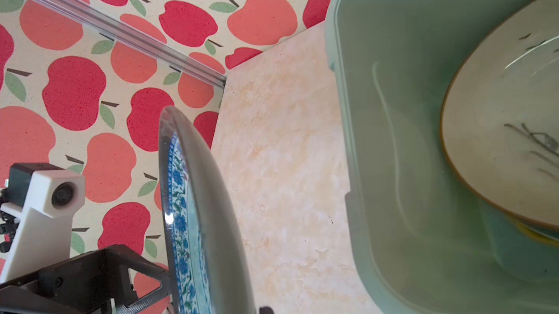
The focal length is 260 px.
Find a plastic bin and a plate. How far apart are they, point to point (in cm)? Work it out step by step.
Plastic bin: at (415, 8), depth ≈ 22.4 cm
Plate: at (528, 108), depth ≈ 21.6 cm
Gap across the image ≈ 12.3 cm
Depth gap = 22.4 − 21.6 = 0.8 cm
Straight-line distance = √(gap across the image² + depth gap²) = √(12.3² + 0.8²) = 12.3 cm
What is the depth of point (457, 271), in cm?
18.4
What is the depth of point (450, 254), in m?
0.20
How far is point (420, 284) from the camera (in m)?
0.15
